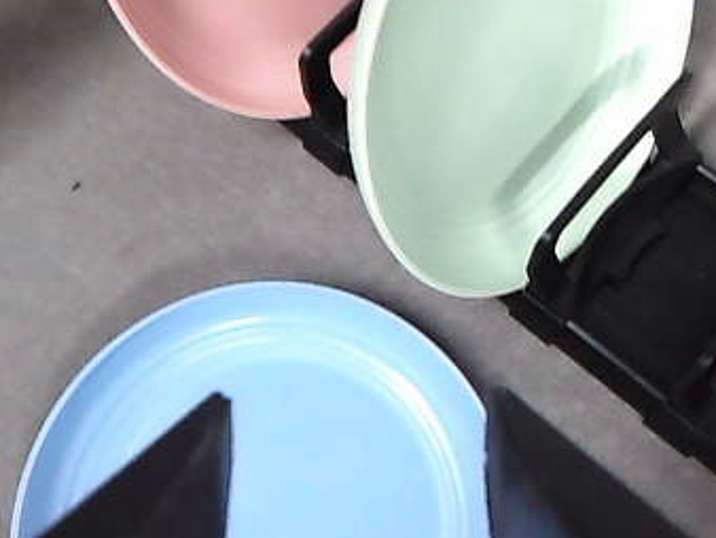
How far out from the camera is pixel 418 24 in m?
0.348

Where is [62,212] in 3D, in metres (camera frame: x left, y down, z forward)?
(0.143, -0.027, 0.462)

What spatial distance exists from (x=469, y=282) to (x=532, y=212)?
0.059 m

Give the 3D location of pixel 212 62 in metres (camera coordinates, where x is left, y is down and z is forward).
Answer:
(0.066, -0.093, 0.426)

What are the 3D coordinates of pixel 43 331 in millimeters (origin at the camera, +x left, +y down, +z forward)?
(145, 28, 443)

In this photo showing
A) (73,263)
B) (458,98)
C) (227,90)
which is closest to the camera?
(458,98)

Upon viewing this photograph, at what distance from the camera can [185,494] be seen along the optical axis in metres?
0.100

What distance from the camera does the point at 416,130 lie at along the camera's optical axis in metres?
0.376

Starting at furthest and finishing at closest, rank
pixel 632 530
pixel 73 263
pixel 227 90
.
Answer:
pixel 73 263 > pixel 227 90 > pixel 632 530

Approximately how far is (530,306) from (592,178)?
0.215ft

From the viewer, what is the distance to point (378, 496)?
414 millimetres

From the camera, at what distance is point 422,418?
1.367 ft

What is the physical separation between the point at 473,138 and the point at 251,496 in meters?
0.180

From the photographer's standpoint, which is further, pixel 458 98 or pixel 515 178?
pixel 515 178

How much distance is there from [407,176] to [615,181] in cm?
11.2

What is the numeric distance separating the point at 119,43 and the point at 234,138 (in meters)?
0.084

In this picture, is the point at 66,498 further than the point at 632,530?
Yes

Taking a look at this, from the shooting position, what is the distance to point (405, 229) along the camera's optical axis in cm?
37.1

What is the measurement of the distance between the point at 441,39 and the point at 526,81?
66mm

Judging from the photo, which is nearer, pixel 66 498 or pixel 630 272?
pixel 66 498

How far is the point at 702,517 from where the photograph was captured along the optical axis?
41.6 centimetres

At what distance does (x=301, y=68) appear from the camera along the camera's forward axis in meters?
0.414

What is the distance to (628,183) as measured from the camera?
1.428ft
